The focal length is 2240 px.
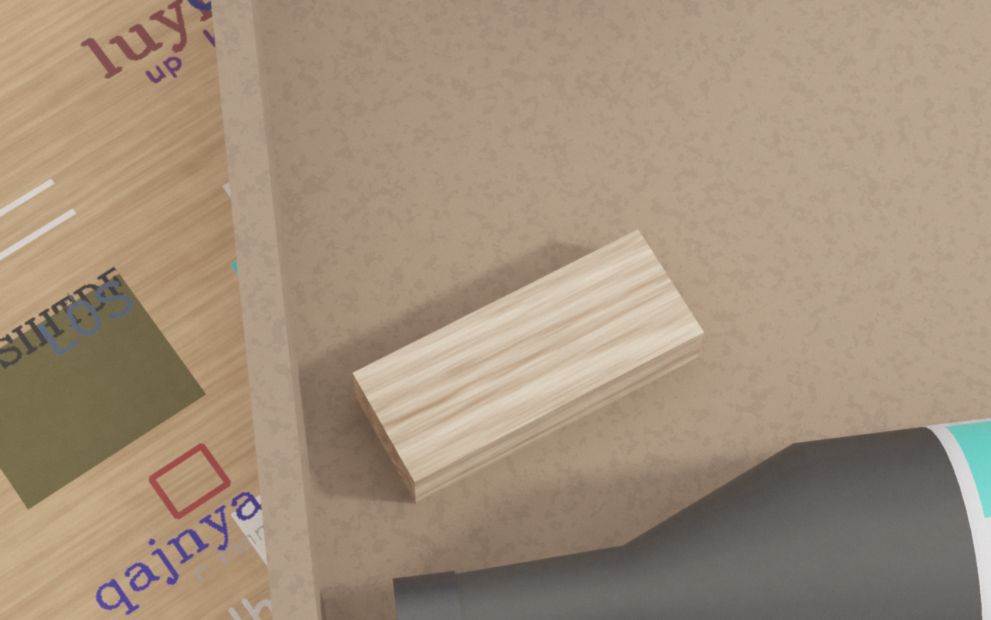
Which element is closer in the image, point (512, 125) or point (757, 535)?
point (757, 535)

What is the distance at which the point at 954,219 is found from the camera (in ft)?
2.31

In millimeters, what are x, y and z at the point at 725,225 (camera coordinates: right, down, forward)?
(72, -26, 704)

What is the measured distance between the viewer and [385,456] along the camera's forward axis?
67.2 cm

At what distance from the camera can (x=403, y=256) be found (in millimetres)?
699

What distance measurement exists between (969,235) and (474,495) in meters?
0.18

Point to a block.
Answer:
(527,365)

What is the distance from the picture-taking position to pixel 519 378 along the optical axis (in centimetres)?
66.2

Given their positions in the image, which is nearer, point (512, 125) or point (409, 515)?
point (409, 515)

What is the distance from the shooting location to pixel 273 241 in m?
0.62

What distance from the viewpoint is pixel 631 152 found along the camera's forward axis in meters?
0.71

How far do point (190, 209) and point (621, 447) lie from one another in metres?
0.16

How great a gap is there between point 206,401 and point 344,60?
124 millimetres

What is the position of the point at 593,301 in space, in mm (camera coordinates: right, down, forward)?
(29, -3, 672)

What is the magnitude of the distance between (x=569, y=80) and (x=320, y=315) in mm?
113

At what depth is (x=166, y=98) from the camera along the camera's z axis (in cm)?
72.4

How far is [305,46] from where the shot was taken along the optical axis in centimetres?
72.8

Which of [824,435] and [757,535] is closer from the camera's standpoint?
[757,535]
